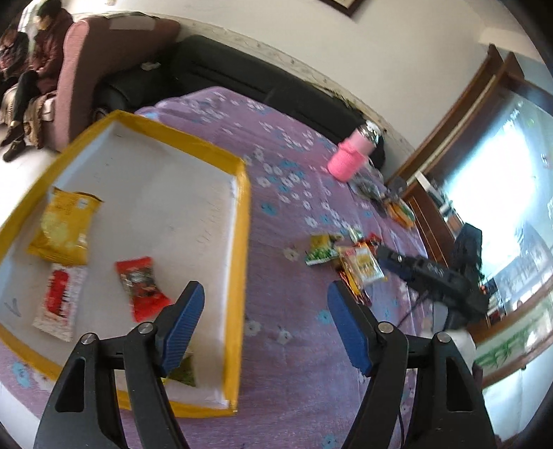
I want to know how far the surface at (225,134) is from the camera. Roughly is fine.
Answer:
approx. 36 cm
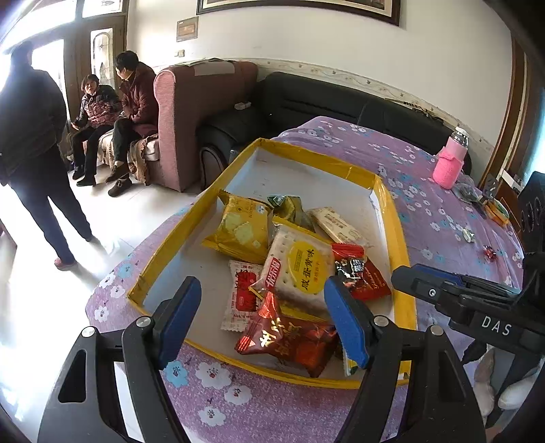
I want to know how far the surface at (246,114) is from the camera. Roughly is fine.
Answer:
approx. 137 cm
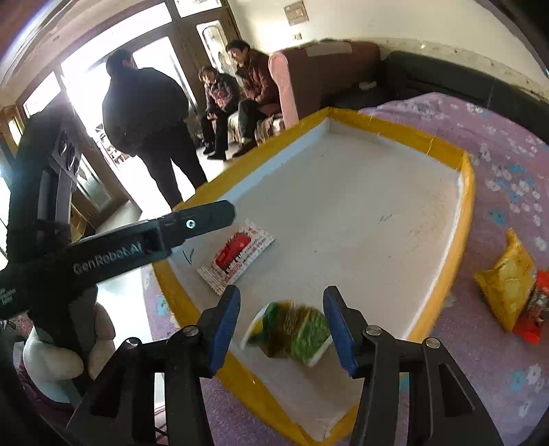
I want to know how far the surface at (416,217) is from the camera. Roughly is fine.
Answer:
approx. 18 cm
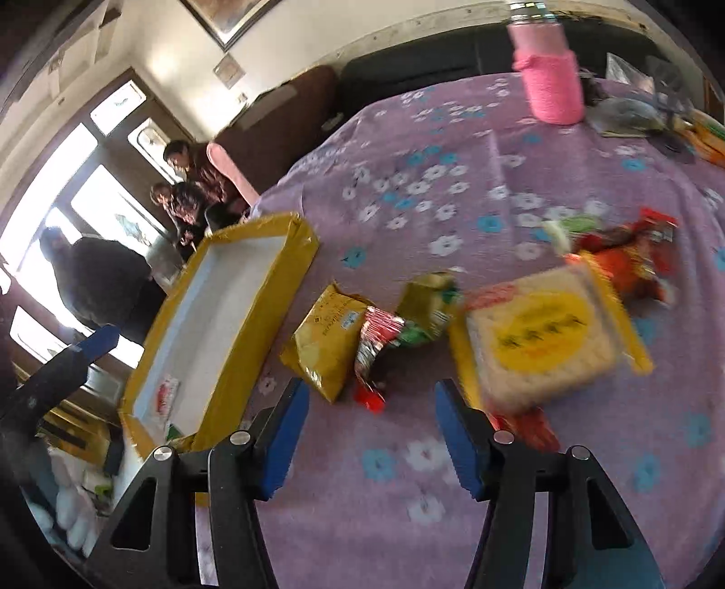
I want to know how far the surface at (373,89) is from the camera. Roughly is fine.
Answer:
approx. 117 cm
